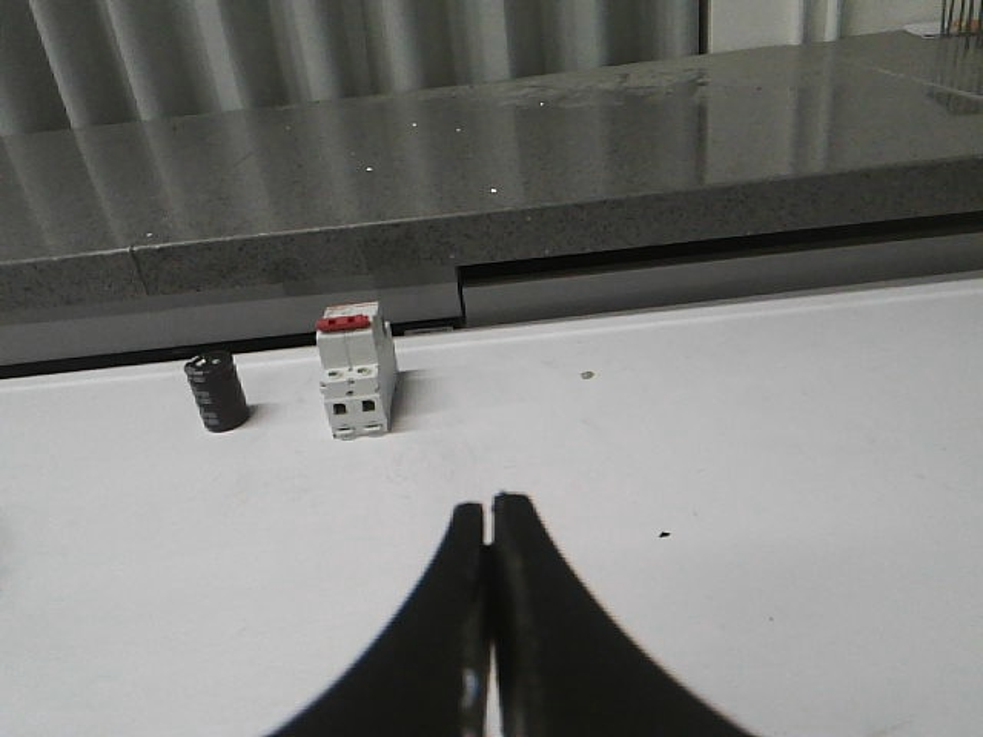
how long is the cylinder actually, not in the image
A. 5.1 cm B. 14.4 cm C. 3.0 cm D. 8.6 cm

A

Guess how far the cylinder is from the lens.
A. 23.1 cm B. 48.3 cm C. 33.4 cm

B

